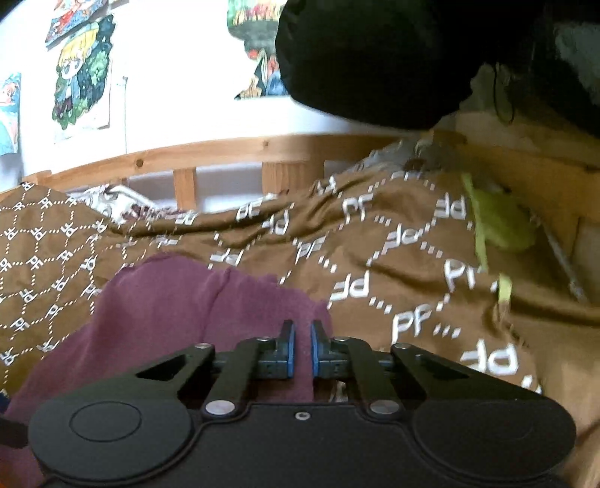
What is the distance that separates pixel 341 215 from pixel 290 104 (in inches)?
14.11

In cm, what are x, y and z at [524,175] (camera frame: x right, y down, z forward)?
(28.5, -10.8, 26.8)

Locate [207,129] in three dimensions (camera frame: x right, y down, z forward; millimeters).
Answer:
(-209, -283, 540)

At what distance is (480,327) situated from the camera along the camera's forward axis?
155mm

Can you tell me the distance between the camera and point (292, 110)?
0.53 meters

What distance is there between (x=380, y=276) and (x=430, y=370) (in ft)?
0.54

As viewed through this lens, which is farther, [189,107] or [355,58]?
[189,107]

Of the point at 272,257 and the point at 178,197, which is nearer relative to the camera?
the point at 272,257

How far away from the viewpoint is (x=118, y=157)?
500 millimetres

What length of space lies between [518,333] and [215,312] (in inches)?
7.91

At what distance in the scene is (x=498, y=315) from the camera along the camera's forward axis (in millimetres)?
151

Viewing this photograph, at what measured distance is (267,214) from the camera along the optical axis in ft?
1.08

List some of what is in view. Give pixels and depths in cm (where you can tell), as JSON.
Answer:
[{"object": "yellow-green cloth", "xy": [499, 225], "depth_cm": 23.3}, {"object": "purple garment", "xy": [180, 312]}, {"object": "wooden bed rail", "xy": [225, 154], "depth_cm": 50.0}, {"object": "patterned white sheet", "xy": [113, 203], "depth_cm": 49.5}]

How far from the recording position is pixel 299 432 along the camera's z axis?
1.90 inches

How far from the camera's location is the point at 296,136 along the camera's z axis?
485 millimetres

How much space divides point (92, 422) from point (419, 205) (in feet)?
0.93

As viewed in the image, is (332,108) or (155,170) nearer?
(332,108)

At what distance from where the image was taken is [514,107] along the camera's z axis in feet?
0.71
